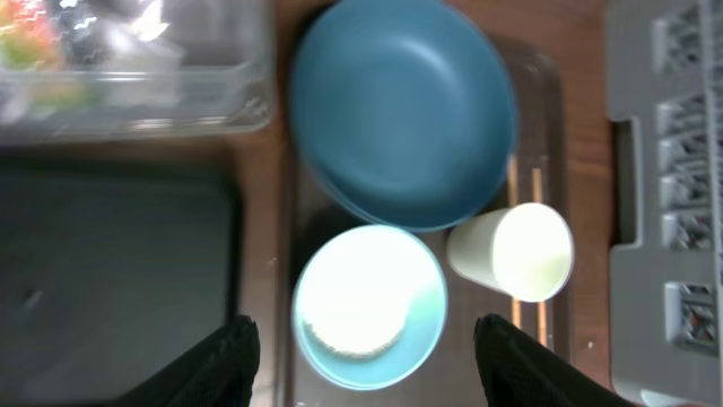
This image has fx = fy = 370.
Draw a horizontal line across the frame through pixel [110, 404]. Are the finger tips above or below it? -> above
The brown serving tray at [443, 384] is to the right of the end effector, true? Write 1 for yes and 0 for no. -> 1
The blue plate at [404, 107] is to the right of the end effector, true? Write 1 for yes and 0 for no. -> 1
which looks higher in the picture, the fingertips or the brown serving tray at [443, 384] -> the fingertips
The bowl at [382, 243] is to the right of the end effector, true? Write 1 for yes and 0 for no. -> 1
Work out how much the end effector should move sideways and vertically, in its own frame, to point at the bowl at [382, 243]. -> right 1.5 cm, down 8.6 cm
